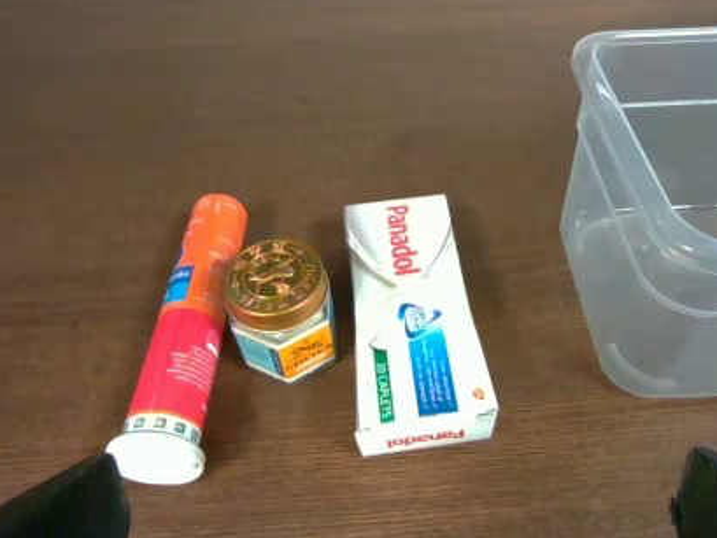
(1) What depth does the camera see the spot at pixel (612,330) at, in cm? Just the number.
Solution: 23.4
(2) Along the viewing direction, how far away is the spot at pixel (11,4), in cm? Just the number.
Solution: 53.3
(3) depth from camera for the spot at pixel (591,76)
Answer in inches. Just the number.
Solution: 8.6
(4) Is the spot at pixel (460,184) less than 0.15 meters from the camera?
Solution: no
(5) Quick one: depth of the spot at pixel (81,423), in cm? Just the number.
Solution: 24.7
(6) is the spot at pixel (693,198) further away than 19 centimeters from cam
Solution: yes
